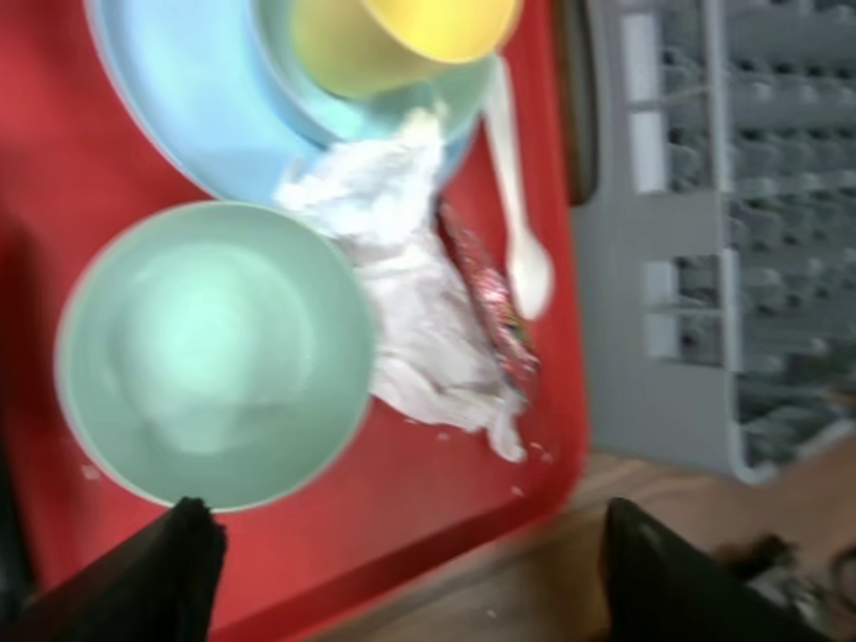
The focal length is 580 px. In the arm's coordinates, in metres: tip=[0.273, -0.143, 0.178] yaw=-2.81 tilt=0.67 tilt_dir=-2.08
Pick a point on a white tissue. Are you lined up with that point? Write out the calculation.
White tissue: at (361, 197)
Where the gripper would land if it went straight down: (196, 386)
Gap right in the picture ≈ 0.063 m
Gap up in the picture ≈ 0.084 m
Picture right, in the arm's axes = (cos(yaw), sin(yaw)) = (cos(-2.81), sin(-2.81)) = (-0.946, -0.326)
Picture up, in the arm's axes = (-sin(yaw), cos(yaw)) = (0.326, -0.946)
Move = gap right × picture right + gap up × picture up = 0.063 × (-0.946, -0.326) + 0.084 × (0.326, -0.946) = (-0.032, -0.100) m
Target = tip + move = (0.273, -0.143) + (-0.032, -0.100) = (0.241, -0.243) m
Length of the move = √((-0.032)² + (-0.100)²) = 0.105 m
Lined up (within 0.02 m)? 0.105 ≥ 0.02, so no
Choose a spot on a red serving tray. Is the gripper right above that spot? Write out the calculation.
Red serving tray: at (56, 175)
Where the gripper would land if it went straight down: (196, 386)
Gap right in the picture ≈ -0.053 m
Gap up in the picture ≈ 0.086 m
Picture right, in the arm's axes = (cos(yaw), sin(yaw)) = (cos(-2.81), sin(-2.81)) = (-0.946, -0.326)
Picture up, in the arm's axes = (-sin(yaw), cos(yaw)) = (0.326, -0.946)
Move = gap right × picture right + gap up × picture up = -0.053 × (-0.946, -0.326) + 0.086 × (0.326, -0.946) = (0.078, -0.064) m
Target = tip + move = (0.273, -0.143) + (0.078, -0.064) = (0.351, -0.207) m
Length of the move = √(0.078² + (-0.064)²) = 0.101 m
Lined up (within 0.02 m)? 0.101 ≥ 0.02, so no
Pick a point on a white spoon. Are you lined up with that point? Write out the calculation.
White spoon: at (526, 257)
Where the gripper would land if it went straight down: (196, 386)
Gap right in the picture ≈ 0.187 m
Gap up in the picture ≈ 0.066 m
Picture right, in the arm's axes = (cos(yaw), sin(yaw)) = (cos(-2.81), sin(-2.81)) = (-0.946, -0.326)
Picture up, in the arm's axes = (-sin(yaw), cos(yaw)) = (0.326, -0.946)
Move = gap right × picture right + gap up × picture up = 0.187 × (-0.946, -0.326) + 0.066 × (0.326, -0.946) = (-0.155, -0.123) m
Target = tip + move = (0.273, -0.143) + (-0.155, -0.123) = (0.118, -0.266) m
Length of the move = √((-0.155)² + (-0.123)²) = 0.198 m
Lined up (within 0.02 m)? 0.198 ≥ 0.02, so no
